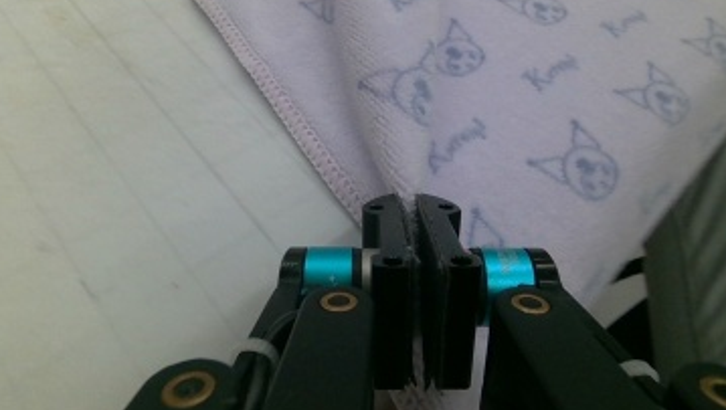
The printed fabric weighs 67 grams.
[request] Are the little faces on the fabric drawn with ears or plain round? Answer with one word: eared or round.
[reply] Eared
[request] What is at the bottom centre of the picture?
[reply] A black robot gripper
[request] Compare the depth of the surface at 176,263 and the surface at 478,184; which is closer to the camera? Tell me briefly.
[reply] I'd say the surface at 176,263.
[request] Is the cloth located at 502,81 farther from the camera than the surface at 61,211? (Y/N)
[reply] Y
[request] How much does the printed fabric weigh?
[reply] The printed fabric weighs 67 grams.
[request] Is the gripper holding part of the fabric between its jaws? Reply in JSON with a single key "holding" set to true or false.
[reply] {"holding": true}
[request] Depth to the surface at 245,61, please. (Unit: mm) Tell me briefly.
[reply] About 143 millimetres.
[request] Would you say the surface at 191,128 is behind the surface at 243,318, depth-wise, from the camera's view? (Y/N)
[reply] Y
